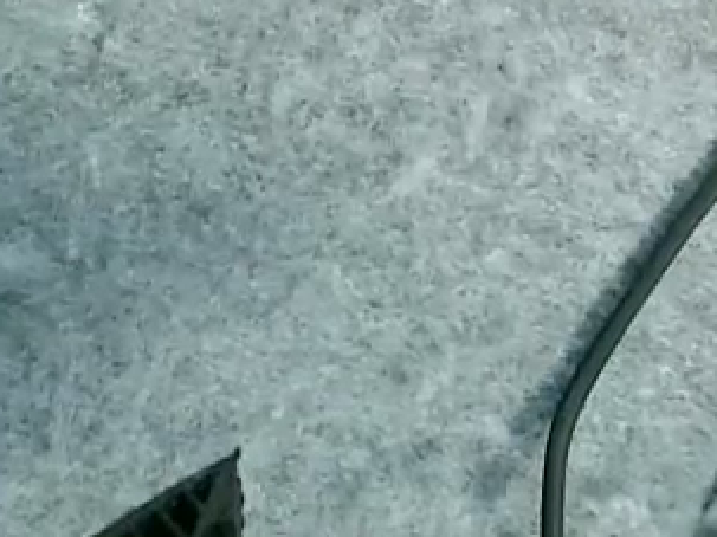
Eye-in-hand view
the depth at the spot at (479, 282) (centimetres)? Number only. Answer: 25.3
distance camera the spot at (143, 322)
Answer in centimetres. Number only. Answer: 26.4
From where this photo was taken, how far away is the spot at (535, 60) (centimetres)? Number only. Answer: 28.2
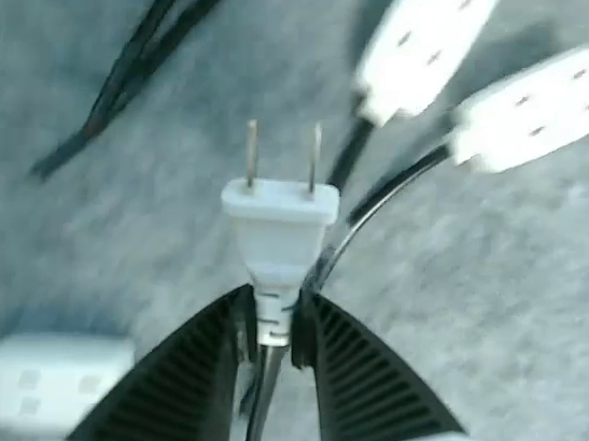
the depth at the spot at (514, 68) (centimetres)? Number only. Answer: 18.8
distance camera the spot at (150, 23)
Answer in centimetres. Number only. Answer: 18.1
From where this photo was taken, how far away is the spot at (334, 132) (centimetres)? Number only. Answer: 19.0
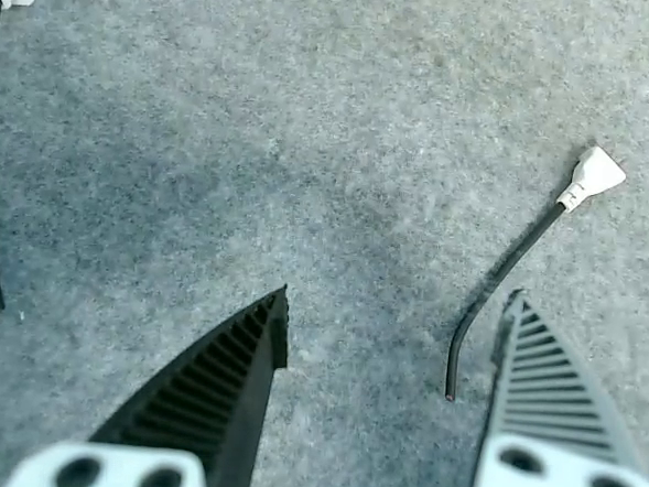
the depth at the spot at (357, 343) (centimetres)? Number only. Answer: 24.3
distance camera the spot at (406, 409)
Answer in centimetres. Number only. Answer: 22.1
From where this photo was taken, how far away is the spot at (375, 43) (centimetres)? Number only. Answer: 29.9
